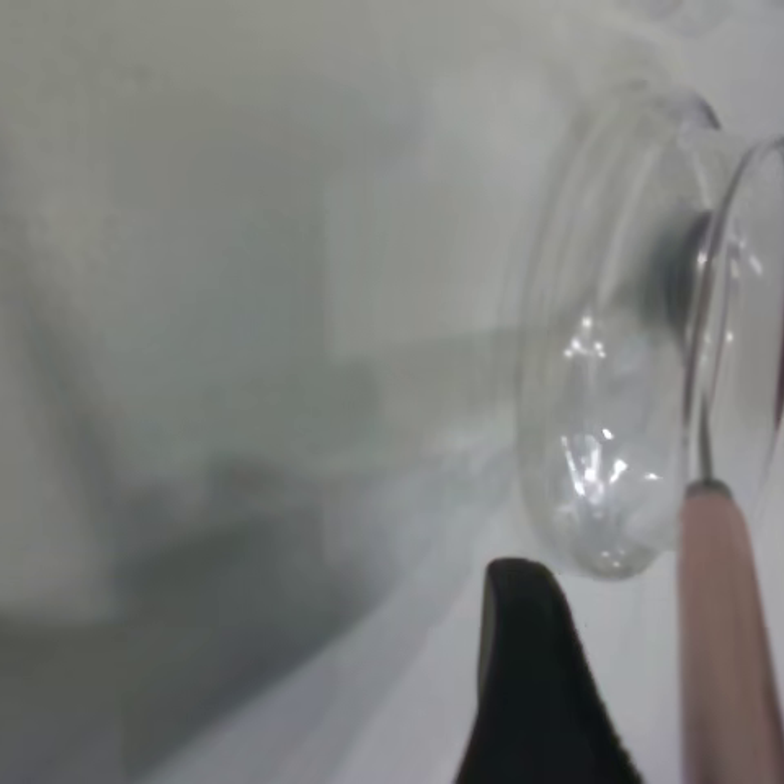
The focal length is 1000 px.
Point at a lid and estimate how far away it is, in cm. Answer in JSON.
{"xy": [667, 286], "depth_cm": 22.3}
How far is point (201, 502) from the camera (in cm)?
11.3
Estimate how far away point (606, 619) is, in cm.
23.1
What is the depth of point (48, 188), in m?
0.09
